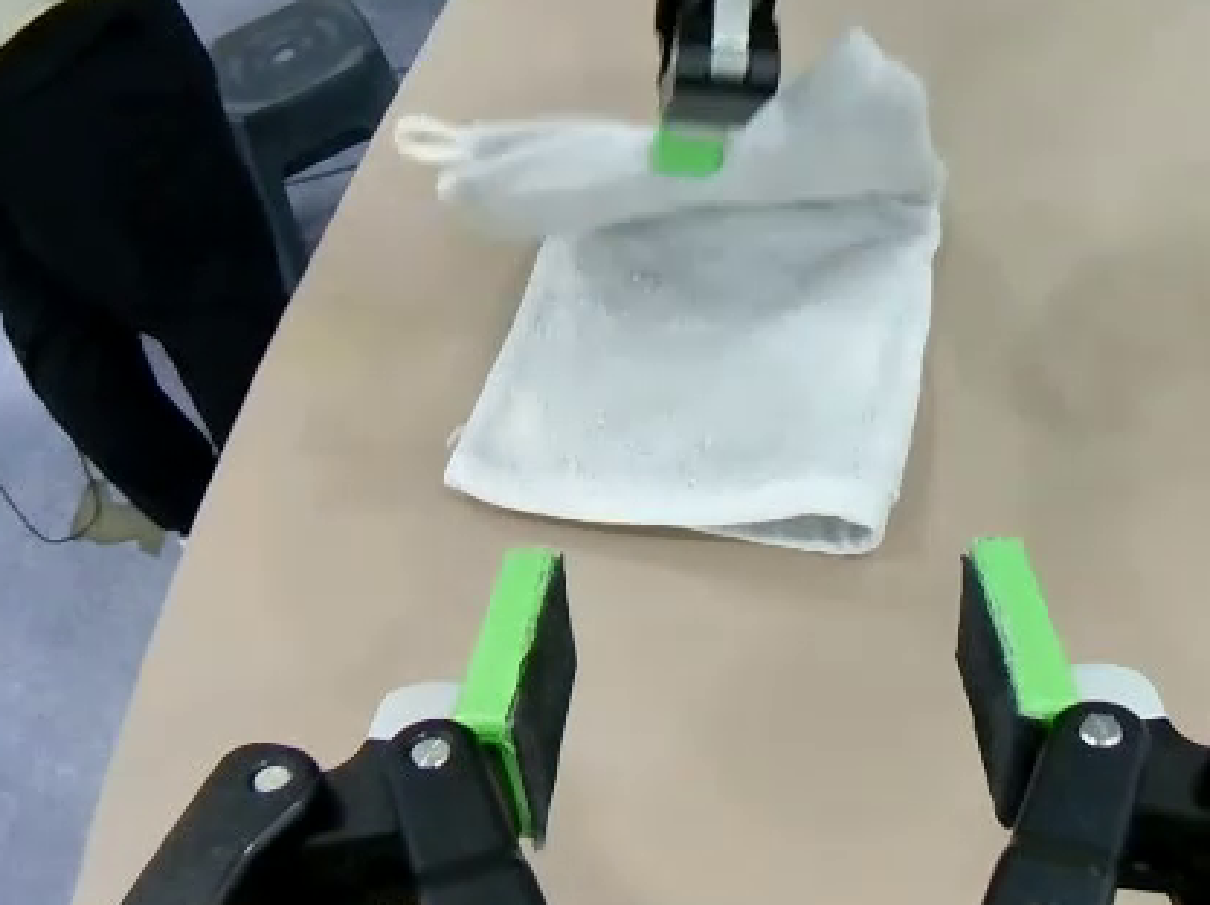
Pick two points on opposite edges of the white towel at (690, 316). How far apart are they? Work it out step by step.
Actual span ≈ 18.9 cm
Endpoints: (507, 343), (929, 282)
Span in the image = sqrt((929 - 507)^2 + (343 - 282)^2) = 426 px
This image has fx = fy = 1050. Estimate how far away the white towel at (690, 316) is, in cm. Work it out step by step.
Depth = focal length * actual span / span in the image = 1050 * 18.9 / 426 = 46.6 cm
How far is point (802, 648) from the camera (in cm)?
36.2
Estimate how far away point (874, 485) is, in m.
0.402
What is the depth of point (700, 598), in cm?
37.5
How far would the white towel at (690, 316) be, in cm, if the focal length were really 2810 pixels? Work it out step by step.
Depth = focal length * actual span / span in the image = 2810 * 18.9 / 426 = 124.7 cm
